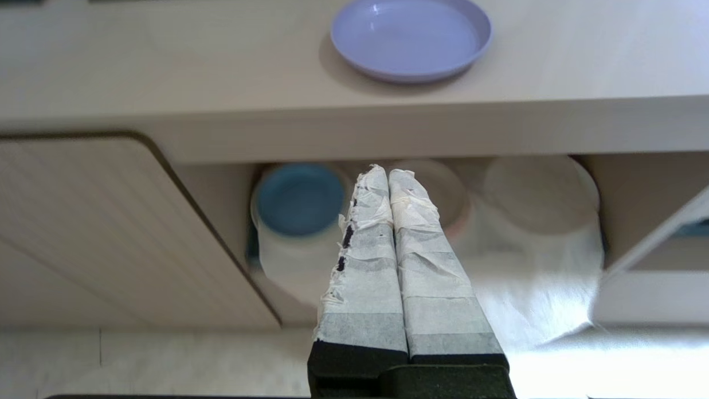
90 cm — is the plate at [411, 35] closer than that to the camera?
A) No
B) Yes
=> B)
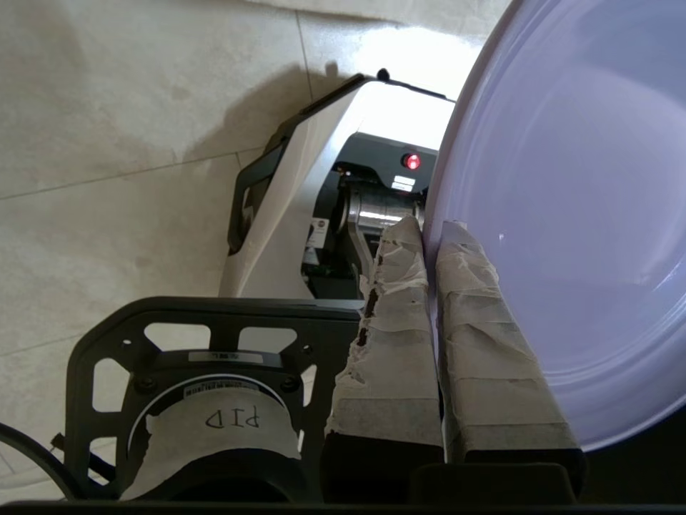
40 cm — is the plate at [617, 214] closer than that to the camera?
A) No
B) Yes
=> B)
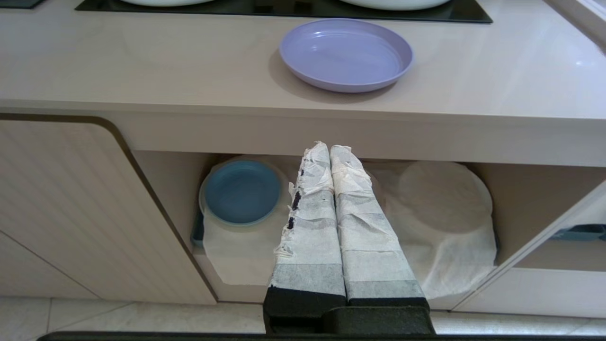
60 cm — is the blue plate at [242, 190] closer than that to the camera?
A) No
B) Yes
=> A)
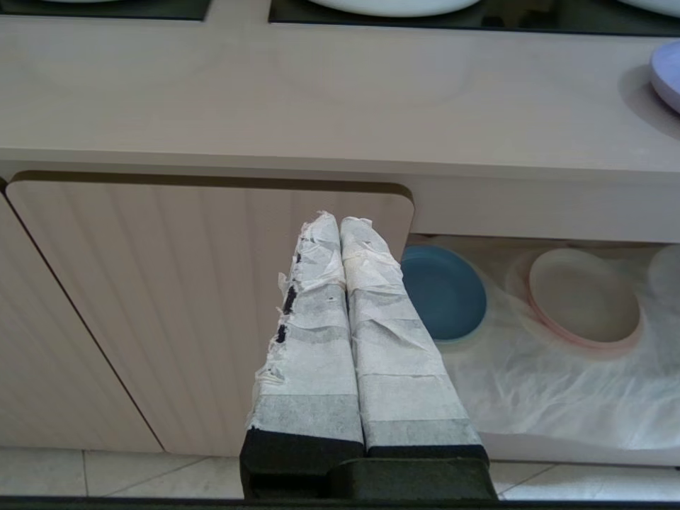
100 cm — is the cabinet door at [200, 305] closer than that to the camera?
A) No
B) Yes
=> B)
